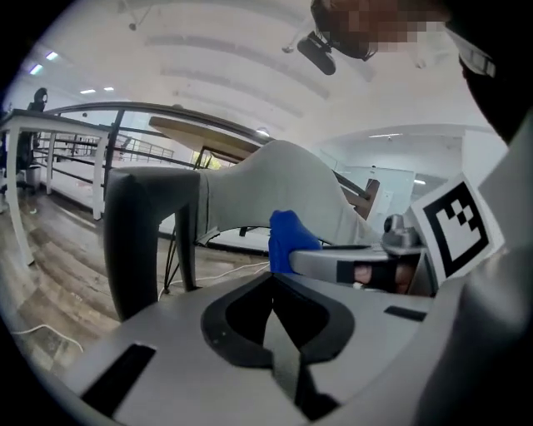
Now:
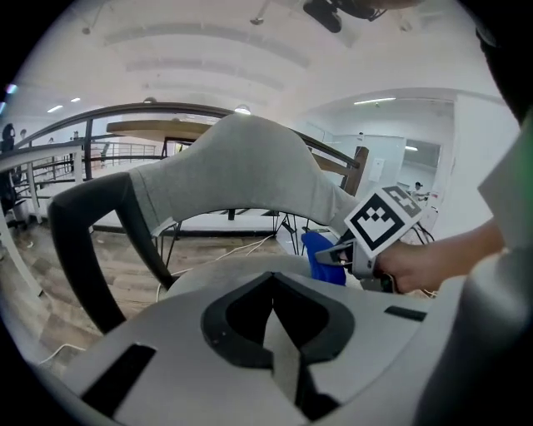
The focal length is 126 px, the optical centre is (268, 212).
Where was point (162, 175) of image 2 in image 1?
[222, 184]
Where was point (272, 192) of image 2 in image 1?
[303, 216]
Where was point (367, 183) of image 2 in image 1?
[375, 215]
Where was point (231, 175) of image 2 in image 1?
[272, 194]
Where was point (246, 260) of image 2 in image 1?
hidden
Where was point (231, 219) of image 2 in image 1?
[241, 235]
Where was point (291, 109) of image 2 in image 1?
[308, 137]
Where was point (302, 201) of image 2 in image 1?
[329, 228]
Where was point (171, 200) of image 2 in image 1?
[222, 209]
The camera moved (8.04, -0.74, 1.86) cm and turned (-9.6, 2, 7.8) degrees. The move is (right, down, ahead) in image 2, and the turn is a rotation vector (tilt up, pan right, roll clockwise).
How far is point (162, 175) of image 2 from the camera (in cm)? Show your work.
Same point in image 1: (222, 184)
Lens distortion: too large to triangulate
Estimated depth ~ 16.2 cm
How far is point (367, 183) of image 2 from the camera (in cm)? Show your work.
Same point in image 1: (375, 215)
Lens distortion: too large to triangulate
Estimated depth ~ 283.4 cm
